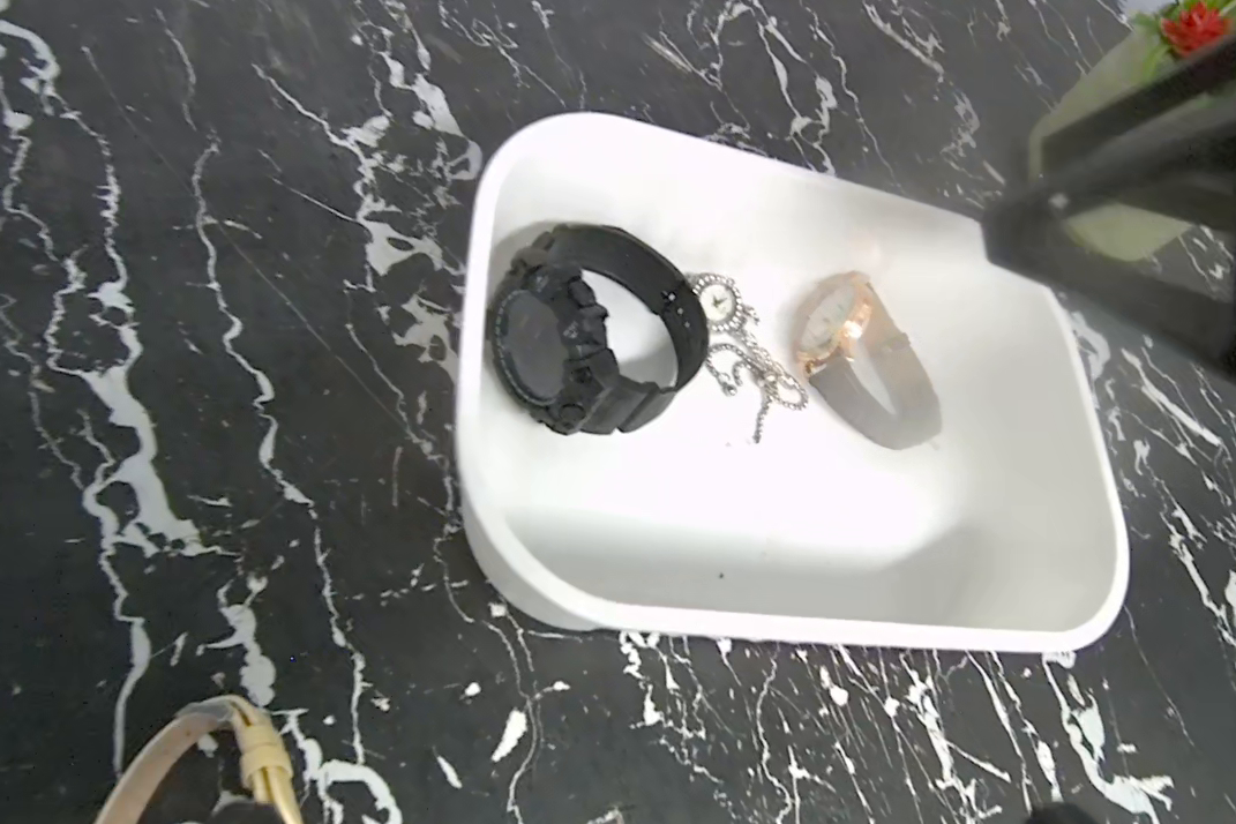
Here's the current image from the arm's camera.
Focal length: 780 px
Q1. If the black watch @ x=559, y=372 started tipping sideways toward the beige watch @ x=844, y=314, which side of the black watch @ x=559, y=372, left or right as the camera sees it, would need a brace?
A1. right

Q2. If a sheet were pulled sideways across the picture so it covered the beige watch @ x=844, y=314 before the black watch @ x=559, y=372, which side would it come from, right or left?
A2. right

